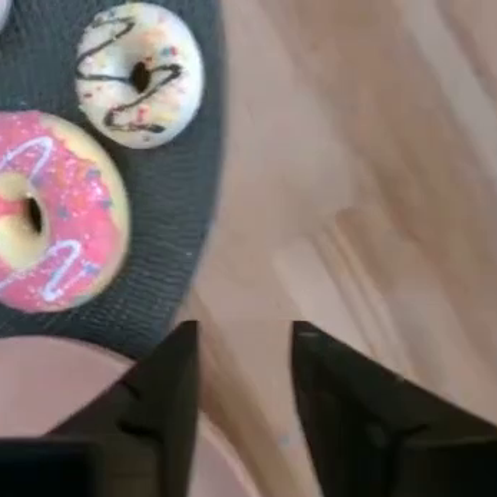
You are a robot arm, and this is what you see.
Query: Which way should the wrist camera pan, left or right, to bring the pink plate @ (23,380) to the middle of the image? Answer in JSON.
Result: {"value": "left"}
Query: Split the photo with one vertical cut so the white donut @ (138,52) and the pink-frosted donut @ (36,198) land in different parts: is the white donut @ (138,52) in the left or right part? Answer in JSON.
Result: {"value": "right"}
Query: Which edge of the photo, left or right, is the pink-frosted donut @ (36,198) farther from? Answer in JSON.
Result: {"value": "right"}
